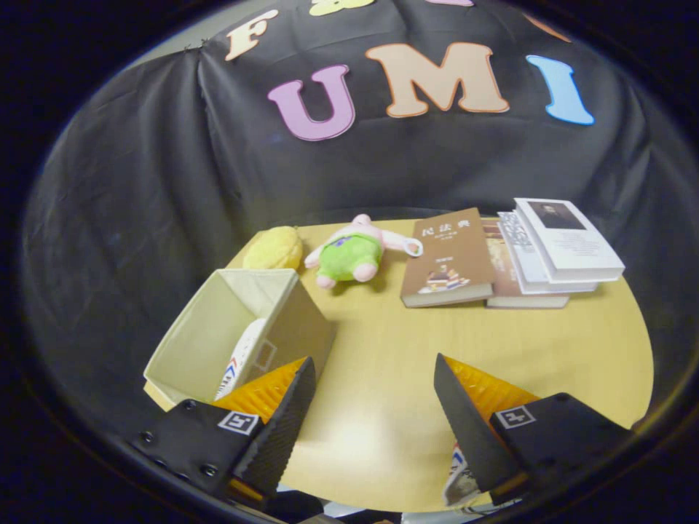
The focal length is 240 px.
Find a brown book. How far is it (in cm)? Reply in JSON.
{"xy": [449, 275], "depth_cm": 41.9}
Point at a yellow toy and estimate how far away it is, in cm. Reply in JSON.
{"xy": [274, 253], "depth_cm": 55.0}
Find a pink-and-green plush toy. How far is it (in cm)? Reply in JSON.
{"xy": [346, 257], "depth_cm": 47.4}
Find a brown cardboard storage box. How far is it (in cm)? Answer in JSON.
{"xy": [242, 295], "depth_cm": 41.9}
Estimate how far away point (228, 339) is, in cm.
40.2
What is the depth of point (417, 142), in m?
0.631
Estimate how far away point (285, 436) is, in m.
0.075
